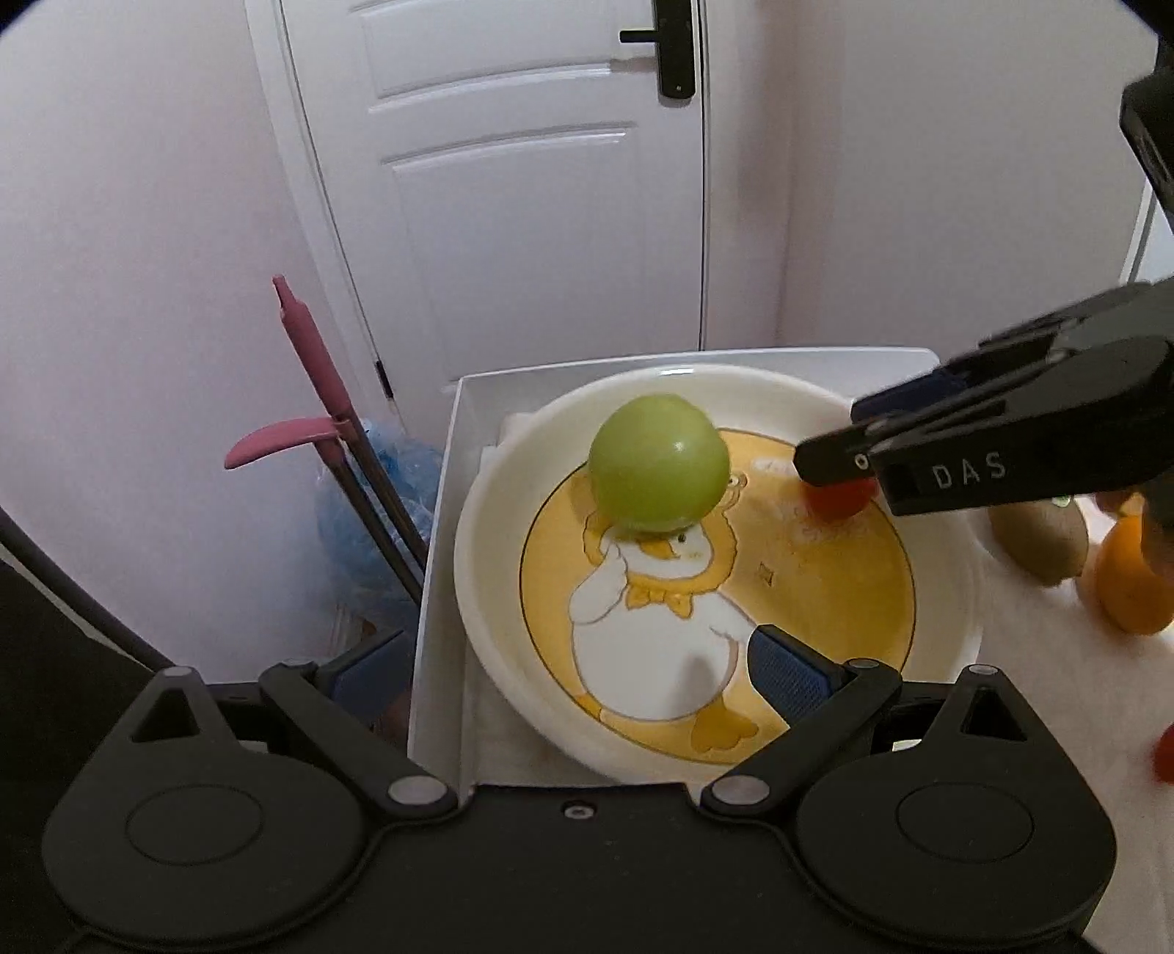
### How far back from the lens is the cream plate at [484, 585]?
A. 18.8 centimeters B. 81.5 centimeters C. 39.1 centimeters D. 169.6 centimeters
A.

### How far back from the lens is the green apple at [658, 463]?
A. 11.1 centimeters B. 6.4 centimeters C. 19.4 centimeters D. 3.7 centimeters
C.

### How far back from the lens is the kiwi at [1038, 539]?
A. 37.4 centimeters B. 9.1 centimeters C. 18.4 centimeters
C.

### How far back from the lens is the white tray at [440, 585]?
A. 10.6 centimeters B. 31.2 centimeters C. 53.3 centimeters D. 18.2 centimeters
D.

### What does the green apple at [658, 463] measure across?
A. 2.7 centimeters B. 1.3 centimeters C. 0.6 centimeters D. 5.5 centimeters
D.

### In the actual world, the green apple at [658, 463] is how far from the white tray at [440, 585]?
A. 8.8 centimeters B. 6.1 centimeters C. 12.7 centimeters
A.

